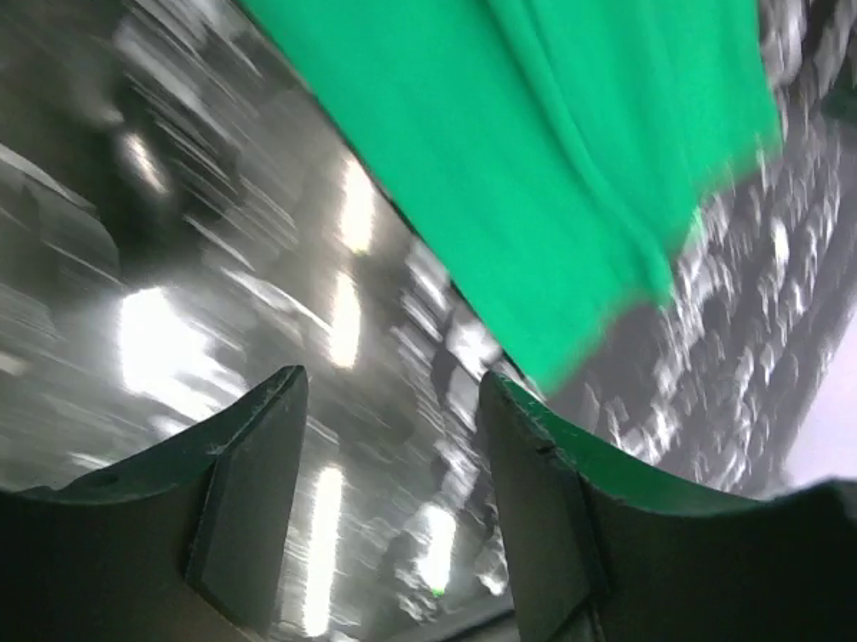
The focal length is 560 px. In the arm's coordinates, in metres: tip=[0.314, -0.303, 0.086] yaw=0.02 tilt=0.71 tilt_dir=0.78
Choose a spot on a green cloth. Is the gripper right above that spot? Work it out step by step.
Green cloth: at (546, 116)
Going straight down, the gripper lands at: (291, 301)
Gap right in the picture ≈ 0.113 m
Gap up in the picture ≈ 0.063 m
Picture right, in the arm's axes = (cos(yaw), sin(yaw)) = (cos(0.02), sin(0.02)) = (1.000, 0.020)
Picture up, in the arm's axes = (-sin(yaw), cos(yaw)) = (-0.020, 1.000)
Move = gap right × picture right + gap up × picture up = 0.113 × (1.000, 0.020) + 0.063 × (-0.020, 1.000) = (0.112, 0.065) m
Goal = tip + move = (0.314, -0.303) + (0.112, 0.065) = (0.426, -0.238) m
Distance to move = √(0.112² + 0.065²) = 0.129 m
Lined up (within 0.02 m)? 0.129 ≥ 0.02, so no
